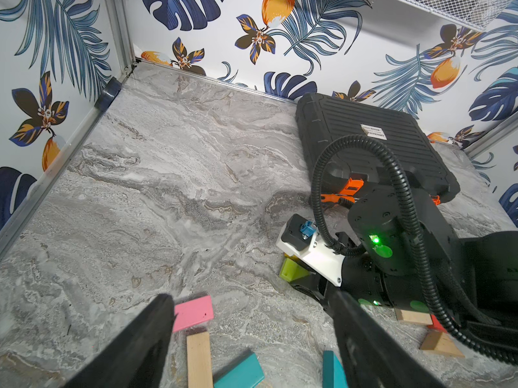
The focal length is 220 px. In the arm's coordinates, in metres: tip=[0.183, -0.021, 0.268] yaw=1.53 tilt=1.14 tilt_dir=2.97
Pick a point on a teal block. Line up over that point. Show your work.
Teal block: at (244, 376)
Where the gripper would land: (204, 342)
Offset right in the picture: about 0.055 m
Offset up in the picture: about -0.033 m
Picture right, in the arm's axes = (cos(yaw), sin(yaw)) = (cos(1.53), sin(1.53)) = (0.041, 0.999)
Picture up, in the arm's axes = (-sin(yaw), cos(yaw)) = (-0.999, 0.041)
Move = offset right * picture right + offset up * picture up = 0.055 * (0.041, 0.999) + (-0.033) * (-0.999, 0.041) = (0.035, 0.054) m
New position = tip + move = (0.183, -0.021) + (0.035, 0.054) = (0.218, 0.033) m
Distance to move = sqrt(0.035^2 + 0.054^2) = 0.064 m
Lined up to begin with (within 0.02 m)? 0.064 >= 0.02, so no
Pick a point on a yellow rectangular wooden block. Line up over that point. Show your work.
Yellow rectangular wooden block: at (409, 318)
Where the gripper would land: (204, 342)
Offset right in the picture: about 0.343 m
Offset up in the picture: about 0.035 m
Picture right, in the arm's axes = (cos(yaw), sin(yaw)) = (cos(1.53), sin(1.53)) = (0.041, 0.999)
Picture up, in the arm's axes = (-sin(yaw), cos(yaw)) = (-0.999, 0.041)
Move = offset right * picture right + offset up * picture up = 0.343 * (0.041, 0.999) + 0.035 * (-0.999, 0.041) = (-0.021, 0.344) m
New position = tip + move = (0.183, -0.021) + (-0.021, 0.344) = (0.162, 0.323) m
Distance to move = sqrt((-0.021)^2 + 0.344^2) = 0.345 m
Lined up to begin with (within 0.02 m)? 0.345 >= 0.02, so no
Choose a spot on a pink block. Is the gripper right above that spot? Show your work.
Pink block: at (195, 311)
Where the gripper would land: (204, 342)
Offset right in the picture: about -0.017 m
Offset up in the picture: about 0.033 m
Picture right, in the arm's axes = (cos(yaw), sin(yaw)) = (cos(1.53), sin(1.53)) = (0.041, 0.999)
Picture up, in the arm's axes = (-sin(yaw), cos(yaw)) = (-0.999, 0.041)
Move = offset right * picture right + offset up * picture up = -0.017 * (0.041, 0.999) + 0.033 * (-0.999, 0.041) = (-0.034, -0.016) m
New position = tip + move = (0.183, -0.021) + (-0.034, -0.016) = (0.149, -0.037) m
Distance to move = sqrt((-0.034)^2 + (-0.016)^2) = 0.038 m
Lined up (within 0.02 m)? 0.038 >= 0.02, so no
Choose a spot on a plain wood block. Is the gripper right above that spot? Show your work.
Plain wood block: at (199, 354)
Where the gripper would land: (204, 342)
Offset right in the picture: about -0.005 m
Offset up in the picture: about -0.012 m
Picture right, in the arm's axes = (cos(yaw), sin(yaw)) = (cos(1.53), sin(1.53)) = (0.041, 0.999)
Picture up, in the arm's axes = (-sin(yaw), cos(yaw)) = (-0.999, 0.041)
Move = offset right * picture right + offset up * picture up = -0.005 * (0.041, 0.999) + (-0.012) * (-0.999, 0.041) = (0.012, -0.005) m
New position = tip + move = (0.183, -0.021) + (0.012, -0.005) = (0.195, -0.026) m
Distance to move = sqrt(0.012^2 + (-0.005)^2) = 0.013 m
Lined up (within 0.02 m)? 0.013 < 0.02, so yes
